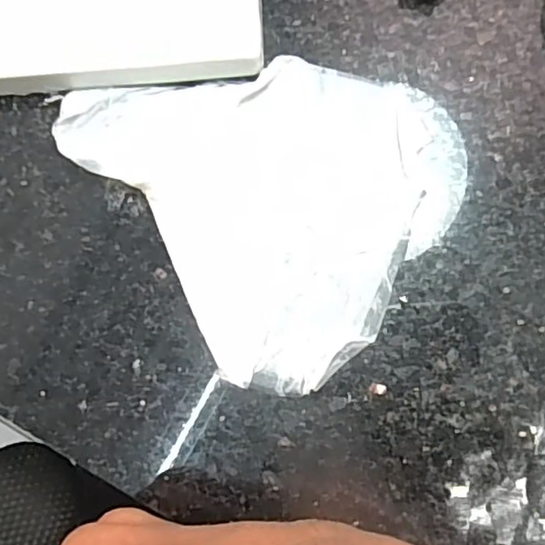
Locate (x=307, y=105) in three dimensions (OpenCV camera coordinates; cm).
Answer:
(1.0, -4.5, 17.2)

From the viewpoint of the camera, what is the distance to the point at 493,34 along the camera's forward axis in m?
0.169

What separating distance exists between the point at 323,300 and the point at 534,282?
56 mm

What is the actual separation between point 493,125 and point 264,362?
3.51 inches

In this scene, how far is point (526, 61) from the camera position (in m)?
0.167

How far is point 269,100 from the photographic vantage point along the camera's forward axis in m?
0.172

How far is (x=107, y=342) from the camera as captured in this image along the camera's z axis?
16.8cm

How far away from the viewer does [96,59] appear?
17.5cm

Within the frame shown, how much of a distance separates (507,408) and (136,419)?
10.0cm

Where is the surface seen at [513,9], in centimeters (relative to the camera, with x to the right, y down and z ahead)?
(6.6, -7.0, 16.9)

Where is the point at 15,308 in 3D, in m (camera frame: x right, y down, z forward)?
(-0.073, 0.011, 0.172)

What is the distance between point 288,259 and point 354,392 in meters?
0.041

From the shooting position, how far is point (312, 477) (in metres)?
0.157

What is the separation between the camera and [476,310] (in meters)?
0.159

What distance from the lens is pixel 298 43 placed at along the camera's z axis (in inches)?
6.86

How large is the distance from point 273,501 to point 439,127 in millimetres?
111

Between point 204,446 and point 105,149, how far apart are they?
0.086 metres

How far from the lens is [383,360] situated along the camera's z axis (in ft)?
0.525
